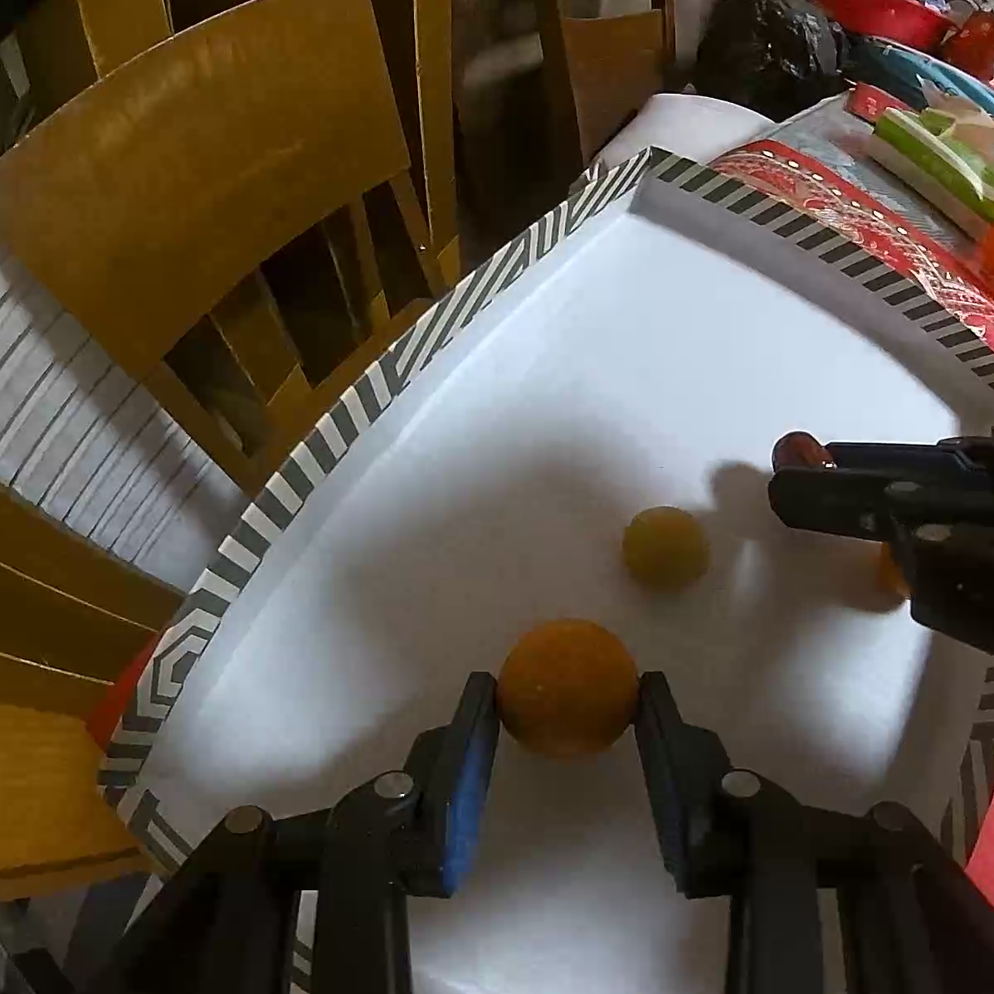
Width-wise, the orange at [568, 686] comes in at 1.2 inches.
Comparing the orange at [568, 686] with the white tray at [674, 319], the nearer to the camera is the orange.
